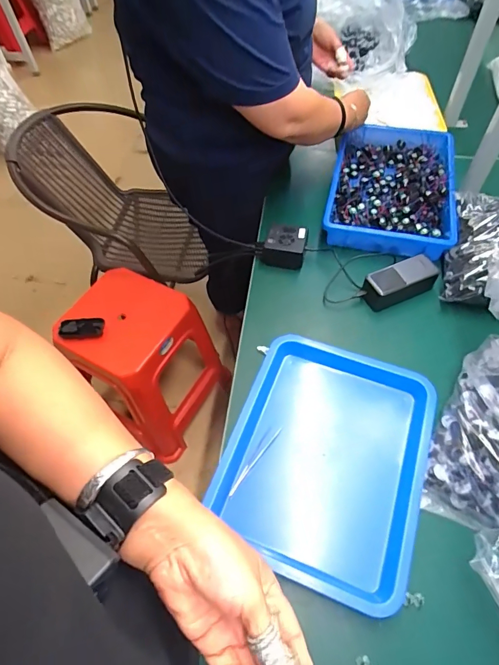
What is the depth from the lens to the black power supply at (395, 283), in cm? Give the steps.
Edges: (363, 297), (437, 266)
True size across the line of sight ≈ 14.5 cm
Size in pixels = √((437 - 363)² + (297 - 266)²) = 80 px
Focal length ≈ 400 px
Depth = focal length × true size / size in pixels = 400 × 14.5 / 80 = 72.5 cm
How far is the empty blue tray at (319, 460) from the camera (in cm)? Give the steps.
Edges: (383, 362), (292, 581)
True size across the line of sight ≈ 34.4 cm
Size in pixels = √((383 - 292)² + (581 - 362)²) = 237 px
Depth = focal length × true size / size in pixels = 400 × 34.4 / 237 = 58.1 cm
